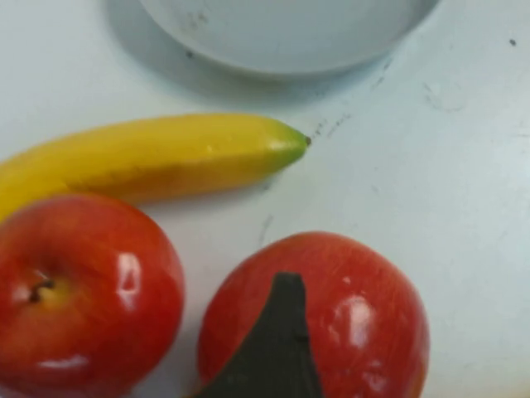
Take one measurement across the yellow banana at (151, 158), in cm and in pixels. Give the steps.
True span ≈ 3.7 cm
Edges: (146, 119), (158, 200)
Span in the image = √((158 − 146)² + (200 − 119)²) = 82 px
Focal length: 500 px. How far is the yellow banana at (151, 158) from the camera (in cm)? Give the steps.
Depth = focal length × true span ÷ span in the image = 500 × 3.7 ÷ 82 = 22.6 cm
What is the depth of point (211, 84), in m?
0.28
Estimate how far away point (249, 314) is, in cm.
15.5
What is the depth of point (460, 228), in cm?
24.2
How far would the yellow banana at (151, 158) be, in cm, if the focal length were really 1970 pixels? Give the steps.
Depth = focal length × true span ÷ span in the image = 1970 × 3.7 ÷ 82 = 88.9 cm
